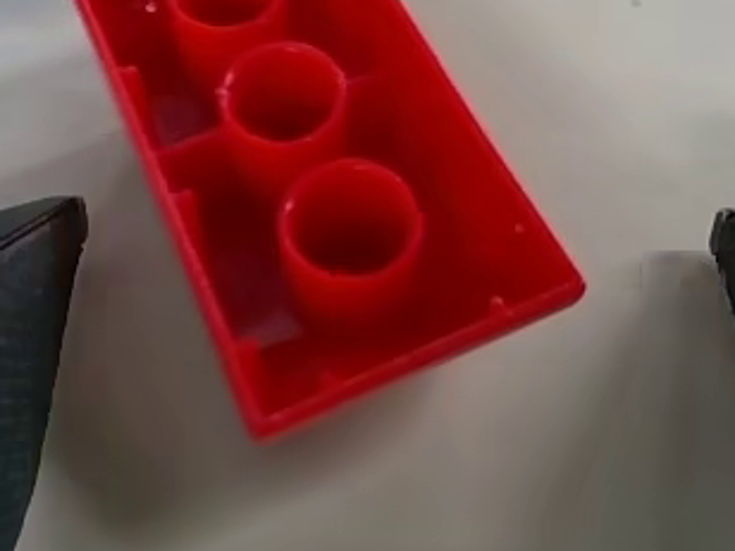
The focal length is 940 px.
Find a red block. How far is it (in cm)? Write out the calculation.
Position in the image: (361, 239)
Opposite edges: (154, 183), (439, 67)
Size in pixels = √((439 - 154)² + (183 - 67)²) = 308 px
Physical size ≈ 3.0 cm
Depth = focal length · physical size / size in pixels = 940 · 3.0 / 308 = 9.2 cm
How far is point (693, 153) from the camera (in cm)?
11.5
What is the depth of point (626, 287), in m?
0.11
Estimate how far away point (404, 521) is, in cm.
9.5
